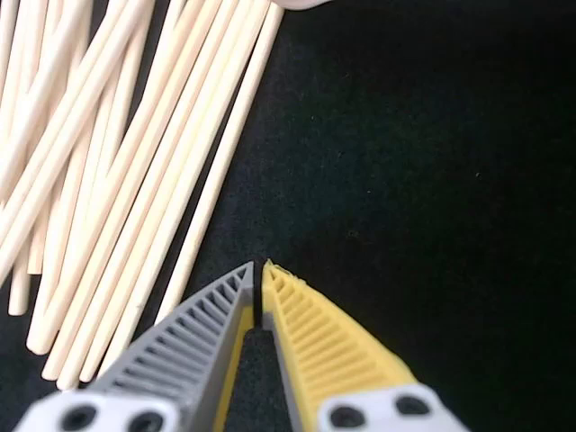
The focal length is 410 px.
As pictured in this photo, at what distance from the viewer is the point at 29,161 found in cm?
15.0

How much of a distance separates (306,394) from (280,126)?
91 millimetres

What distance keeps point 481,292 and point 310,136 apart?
0.245ft

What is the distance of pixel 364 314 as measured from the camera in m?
0.134

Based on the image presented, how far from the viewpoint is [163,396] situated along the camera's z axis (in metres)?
0.078

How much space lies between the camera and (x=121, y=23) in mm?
151

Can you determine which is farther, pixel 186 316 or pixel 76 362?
pixel 76 362

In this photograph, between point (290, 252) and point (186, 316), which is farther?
point (290, 252)

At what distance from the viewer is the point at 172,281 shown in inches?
5.64

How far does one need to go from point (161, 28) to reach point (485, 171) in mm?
125

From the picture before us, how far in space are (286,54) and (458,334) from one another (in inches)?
4.31

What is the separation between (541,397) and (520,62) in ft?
0.346

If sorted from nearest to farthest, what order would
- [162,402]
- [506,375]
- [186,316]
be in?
[162,402] < [186,316] < [506,375]

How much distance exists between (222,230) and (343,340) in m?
0.064

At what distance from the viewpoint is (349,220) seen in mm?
137

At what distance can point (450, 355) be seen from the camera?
0.423ft

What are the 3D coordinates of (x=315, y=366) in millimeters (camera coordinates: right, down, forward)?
(8, 33, 87)

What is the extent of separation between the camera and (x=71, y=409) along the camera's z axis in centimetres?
7.2

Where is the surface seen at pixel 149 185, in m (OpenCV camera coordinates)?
(-0.046, -0.009, 0.147)

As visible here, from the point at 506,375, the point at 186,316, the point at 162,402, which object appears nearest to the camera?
the point at 162,402

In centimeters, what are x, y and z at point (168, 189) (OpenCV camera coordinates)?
(-3.9, -0.8, 14.6)

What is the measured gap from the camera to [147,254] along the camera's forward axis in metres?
0.146
